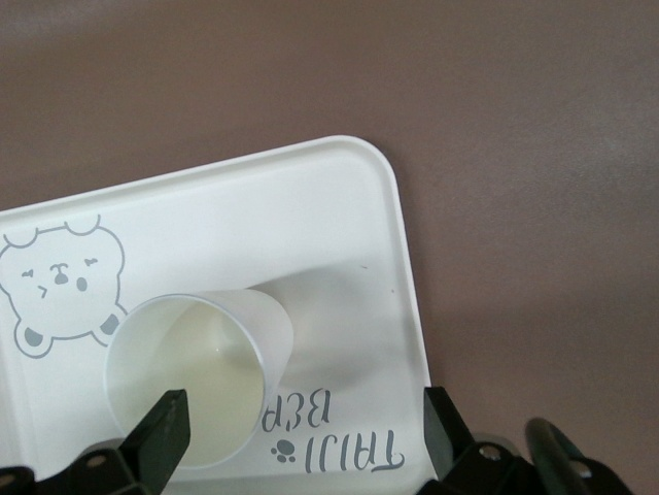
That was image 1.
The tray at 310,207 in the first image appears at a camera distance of 24.0 centimetres.
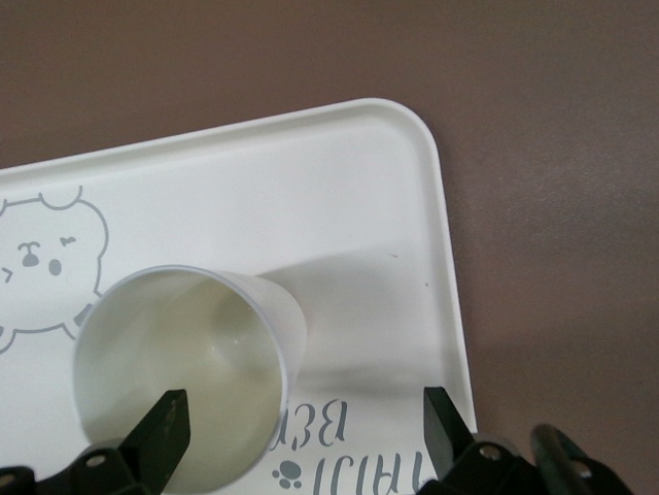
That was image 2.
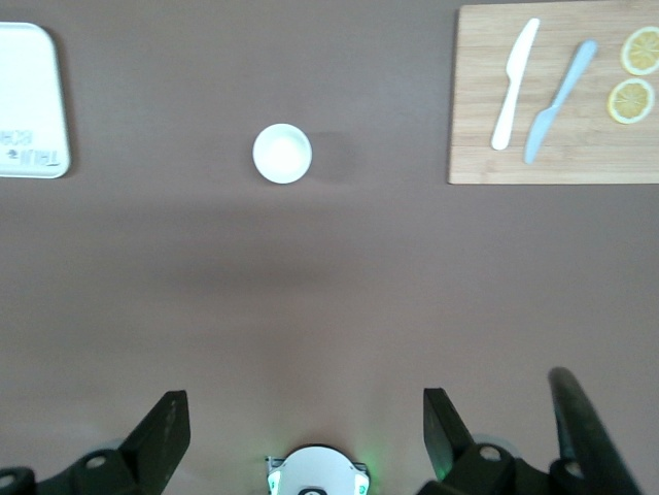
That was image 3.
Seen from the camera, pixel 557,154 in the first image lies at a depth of 21.8 centimetres.
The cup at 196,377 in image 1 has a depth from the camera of 22.6 centimetres.
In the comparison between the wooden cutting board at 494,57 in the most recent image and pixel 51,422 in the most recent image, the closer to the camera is the wooden cutting board at 494,57 in the most recent image.
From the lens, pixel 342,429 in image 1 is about 24.4 centimetres away.
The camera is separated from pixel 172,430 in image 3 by 13.4 centimetres.
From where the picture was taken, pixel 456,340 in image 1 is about 23.2 centimetres away.
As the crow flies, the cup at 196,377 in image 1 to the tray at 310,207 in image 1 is 11.8 centimetres.
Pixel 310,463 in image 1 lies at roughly 24.8 centimetres from the camera.
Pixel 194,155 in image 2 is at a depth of 21.7 centimetres.
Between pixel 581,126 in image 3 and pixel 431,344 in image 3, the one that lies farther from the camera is pixel 431,344 in image 3.
